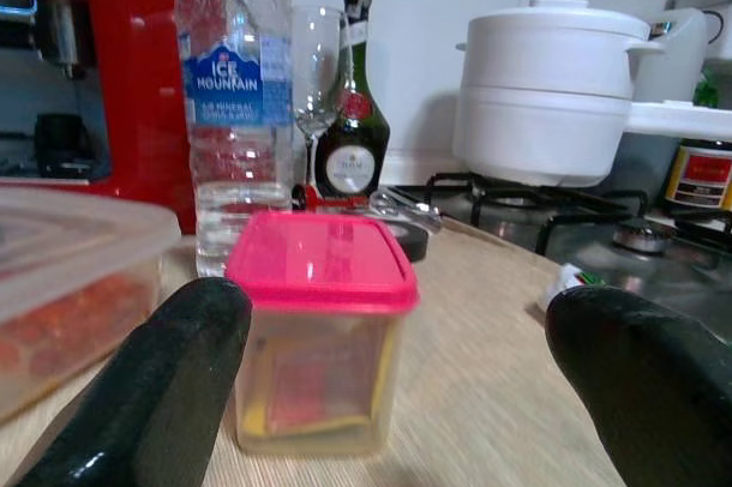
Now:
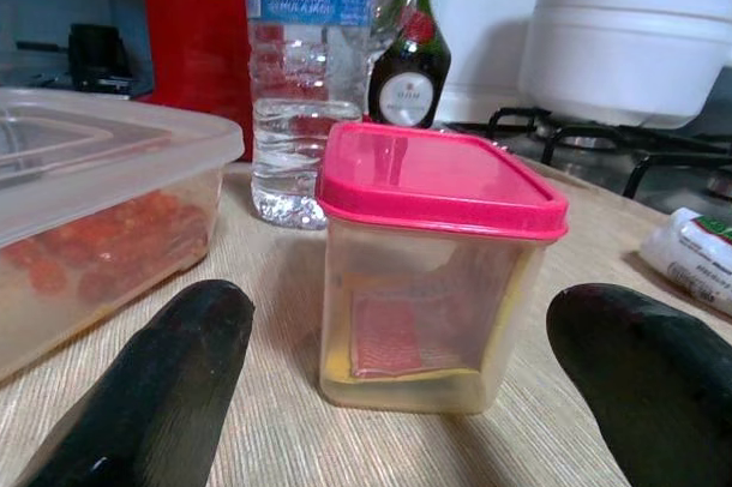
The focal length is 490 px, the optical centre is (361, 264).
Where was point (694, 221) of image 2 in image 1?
[576, 275]
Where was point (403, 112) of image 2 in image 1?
[348, 179]
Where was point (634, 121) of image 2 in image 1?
[552, 182]
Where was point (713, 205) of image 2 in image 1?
[618, 256]
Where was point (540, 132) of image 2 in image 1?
[475, 193]
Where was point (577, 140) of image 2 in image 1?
[507, 200]
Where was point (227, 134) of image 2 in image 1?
[166, 225]
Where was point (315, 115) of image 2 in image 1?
[247, 200]
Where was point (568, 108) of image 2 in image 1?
[495, 172]
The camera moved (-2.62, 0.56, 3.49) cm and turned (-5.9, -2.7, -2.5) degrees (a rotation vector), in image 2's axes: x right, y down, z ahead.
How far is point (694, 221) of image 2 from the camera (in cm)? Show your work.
Same point in image 1: (576, 275)
Lens distortion: small
Corrected for the turn = (576, 275) rotated by (5.9, 2.7, 2.5) degrees = (605, 234)
Disparity in x = 605 - 694 = -89 px
Pixels from centre = 605 - 361 = 244 px
Depth = (focal length × move right - pixels from centre × move ahead) / disparity = (490 × (-2.62) - 244 × 3.49) / (-89) = (-1283.8 - 851.56) / (-89) = -2135.36 / (-89) = 24.0 cm
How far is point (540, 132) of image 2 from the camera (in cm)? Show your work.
Same point in image 1: (475, 193)
Lens distortion: small
Corrected for the turn = (475, 193) rotated by (5.9, 2.7, 2.5) degrees = (506, 145)
Disparity in x = 506 - 540 = -34 px
Pixels from centre = 506 - 361 = 145 px
Depth = (focal length × move right - pixels from centre × move ahead) / disparity = (490 × (-2.62) - 145 × 3.49) / (-34) = (-1283.8 - 506.05) / (-34) = -1789.85 / (-34) = 52.6 cm
